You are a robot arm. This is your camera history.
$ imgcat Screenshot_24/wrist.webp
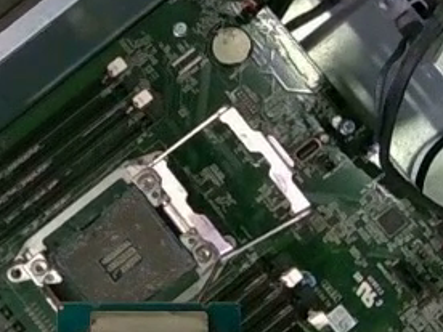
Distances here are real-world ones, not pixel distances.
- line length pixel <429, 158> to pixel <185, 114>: 131 millimeters
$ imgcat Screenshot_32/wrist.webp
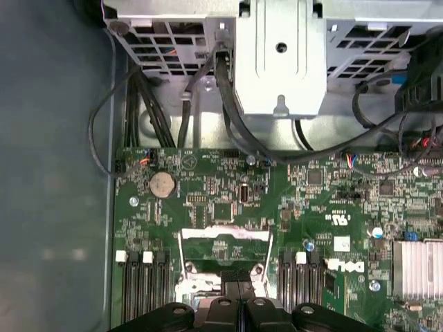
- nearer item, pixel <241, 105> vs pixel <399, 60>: pixel <241, 105>
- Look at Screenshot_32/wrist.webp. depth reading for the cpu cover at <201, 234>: 220 millimeters
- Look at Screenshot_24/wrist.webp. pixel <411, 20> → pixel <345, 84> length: 49 millimeters
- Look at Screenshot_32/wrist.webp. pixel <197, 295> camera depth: 205 millimeters
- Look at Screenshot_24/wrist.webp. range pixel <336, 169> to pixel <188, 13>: 112 millimeters
